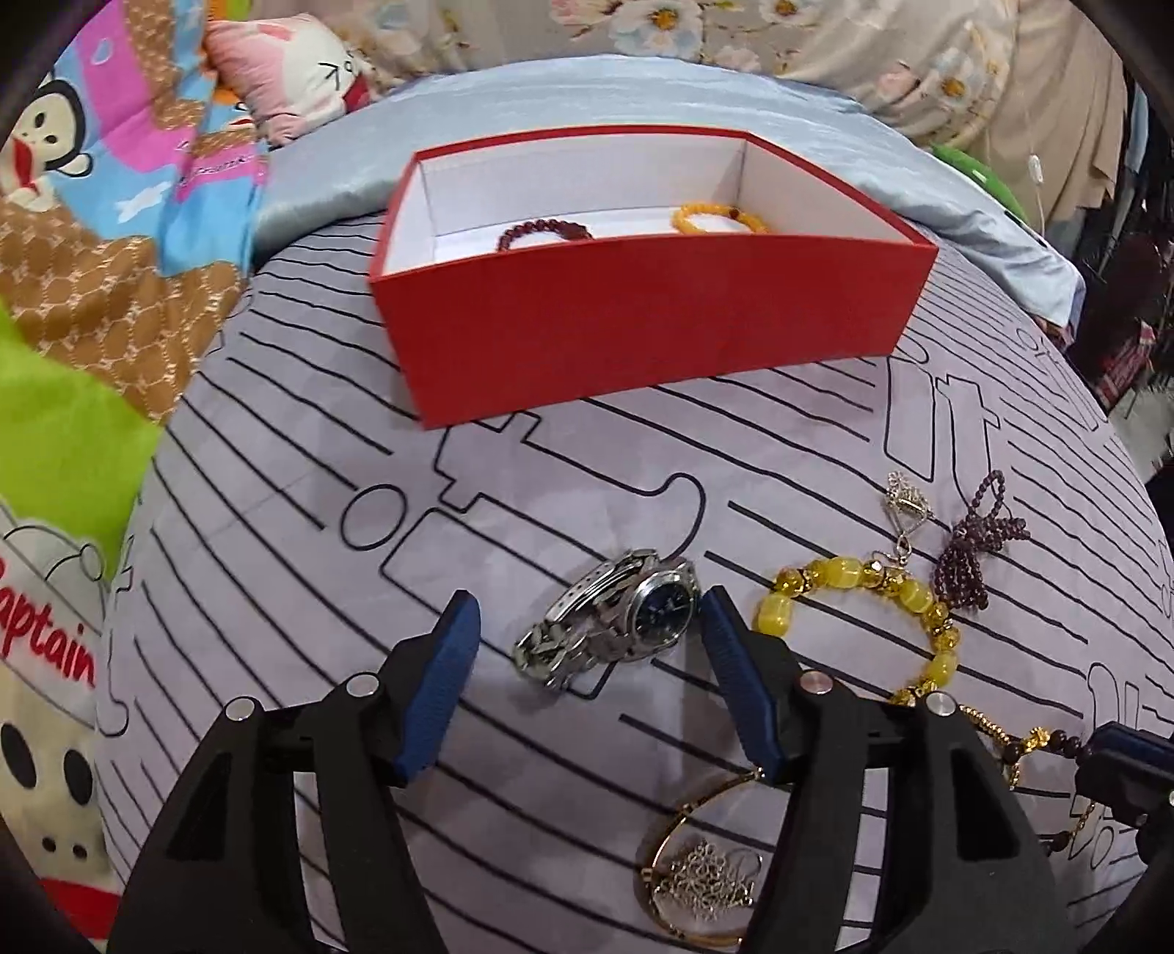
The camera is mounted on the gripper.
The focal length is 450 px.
### Considering the gripper fingers open to 46 mm, is the silver watch narrow enough to fit between them? Answer in JSON.
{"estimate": true}

### which way does the silver watch move in the image to get to the red box at [491, 332], up or down? Answer in JSON.
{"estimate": "up"}

